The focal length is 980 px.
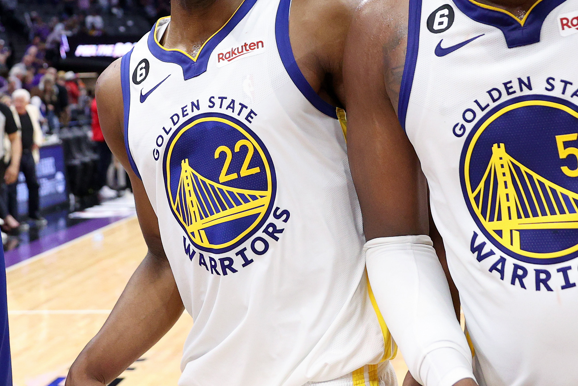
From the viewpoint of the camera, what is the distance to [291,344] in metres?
2.00

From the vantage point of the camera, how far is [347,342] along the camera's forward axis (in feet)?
6.60

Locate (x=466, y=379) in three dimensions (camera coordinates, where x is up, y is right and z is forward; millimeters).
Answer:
(-261, 249, 1378)

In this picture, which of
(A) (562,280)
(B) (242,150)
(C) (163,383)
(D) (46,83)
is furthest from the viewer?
(D) (46,83)

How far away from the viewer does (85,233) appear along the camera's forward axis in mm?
10411

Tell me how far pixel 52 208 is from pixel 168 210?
10.0 metres

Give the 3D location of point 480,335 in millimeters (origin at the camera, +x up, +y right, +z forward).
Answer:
(-219, 295, 1505)

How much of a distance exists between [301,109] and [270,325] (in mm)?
437

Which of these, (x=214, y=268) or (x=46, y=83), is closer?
(x=214, y=268)

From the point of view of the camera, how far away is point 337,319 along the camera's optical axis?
200 cm

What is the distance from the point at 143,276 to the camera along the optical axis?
237 cm

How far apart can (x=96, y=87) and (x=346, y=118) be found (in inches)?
30.7

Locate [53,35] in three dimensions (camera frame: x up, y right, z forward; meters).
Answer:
(3.62, -5.35, 22.95)

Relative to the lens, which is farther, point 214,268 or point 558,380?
point 214,268

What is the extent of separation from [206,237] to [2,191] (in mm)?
7812

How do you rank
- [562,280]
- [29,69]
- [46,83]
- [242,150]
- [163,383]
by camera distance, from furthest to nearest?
[29,69] > [46,83] > [163,383] > [242,150] > [562,280]

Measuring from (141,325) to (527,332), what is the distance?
112 centimetres

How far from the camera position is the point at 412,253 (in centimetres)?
157

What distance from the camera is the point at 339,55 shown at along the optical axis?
6.65 feet

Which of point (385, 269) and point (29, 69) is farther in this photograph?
point (29, 69)

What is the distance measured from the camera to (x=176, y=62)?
85.6 inches

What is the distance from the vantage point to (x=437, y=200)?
1.52 m

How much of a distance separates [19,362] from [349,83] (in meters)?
4.57
